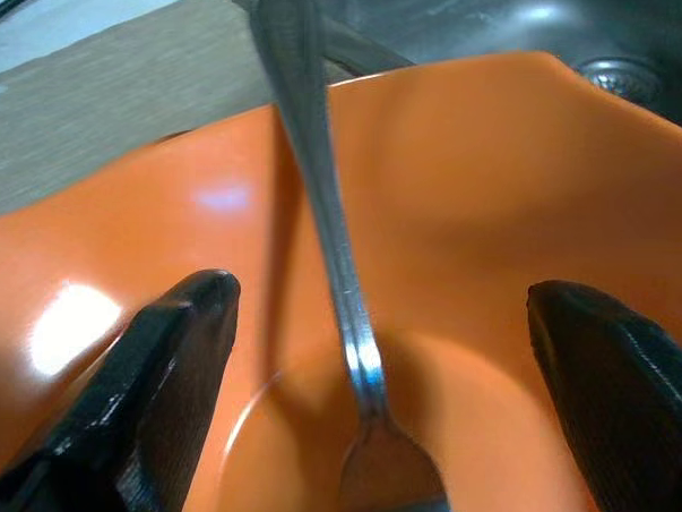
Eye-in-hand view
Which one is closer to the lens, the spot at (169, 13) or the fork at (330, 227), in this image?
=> Going with the fork at (330, 227).
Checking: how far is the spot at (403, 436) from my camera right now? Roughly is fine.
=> Approximately 11 centimetres.
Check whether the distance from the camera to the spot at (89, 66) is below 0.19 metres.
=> No
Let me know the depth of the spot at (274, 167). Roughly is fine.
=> The depth is 13 centimetres.
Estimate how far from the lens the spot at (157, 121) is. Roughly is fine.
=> Roughly 23 centimetres from the viewpoint.
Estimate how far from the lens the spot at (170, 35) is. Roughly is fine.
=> 28 centimetres.
